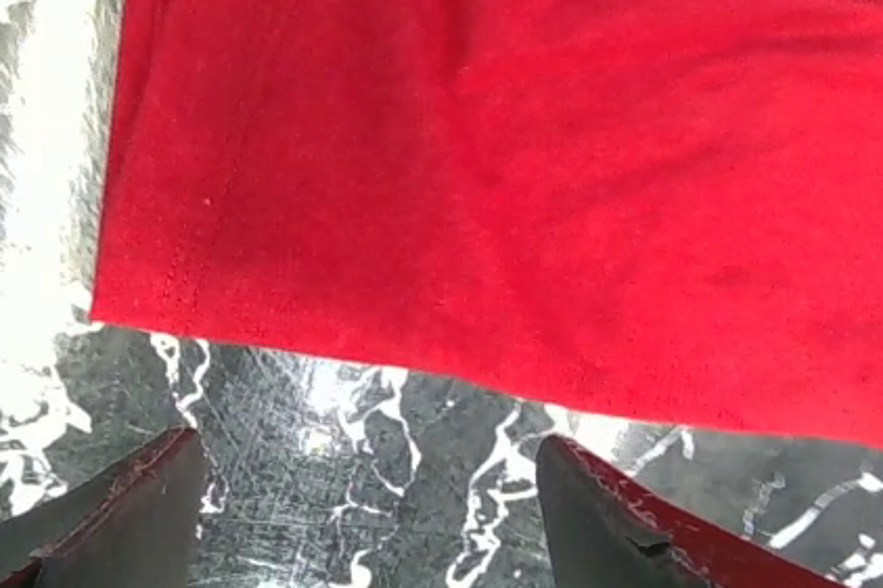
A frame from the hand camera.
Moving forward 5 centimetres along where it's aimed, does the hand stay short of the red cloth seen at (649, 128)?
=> yes
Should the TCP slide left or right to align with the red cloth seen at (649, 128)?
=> right
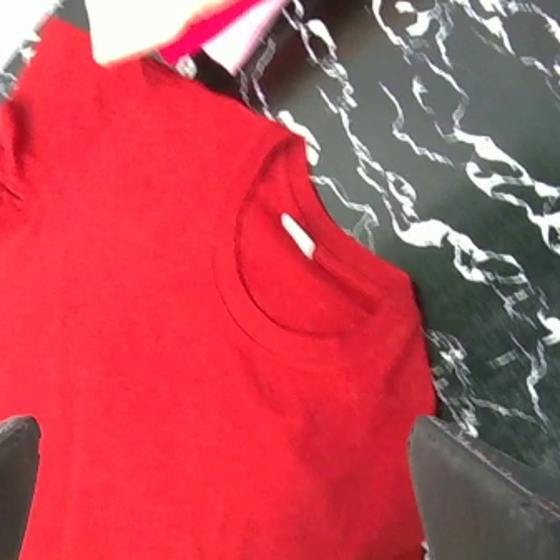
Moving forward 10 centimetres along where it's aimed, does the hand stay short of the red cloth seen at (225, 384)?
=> yes
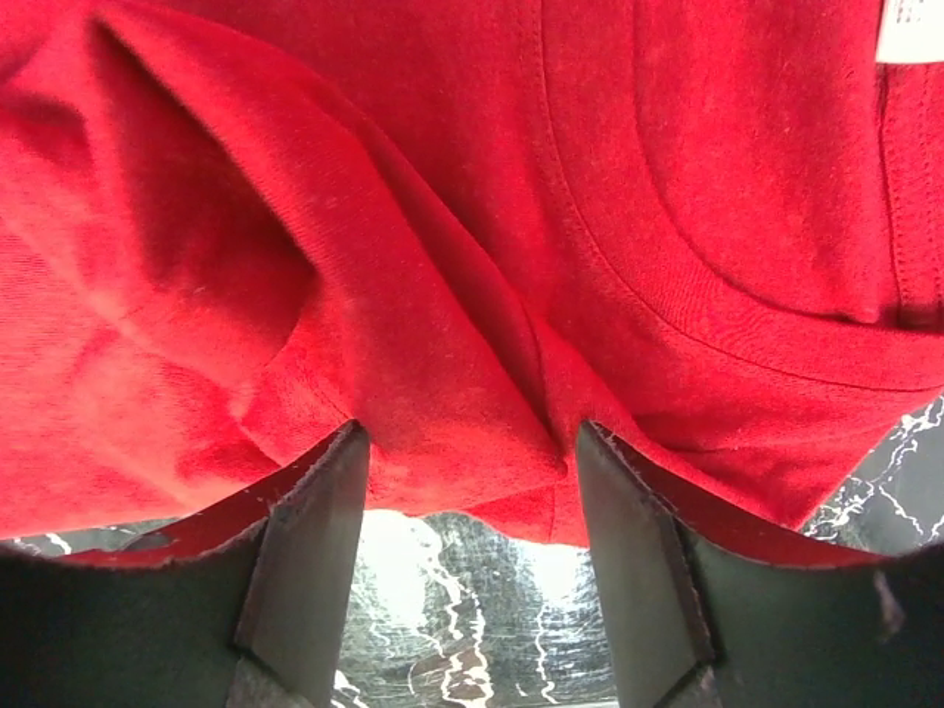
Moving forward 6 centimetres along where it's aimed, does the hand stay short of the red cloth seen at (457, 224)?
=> no
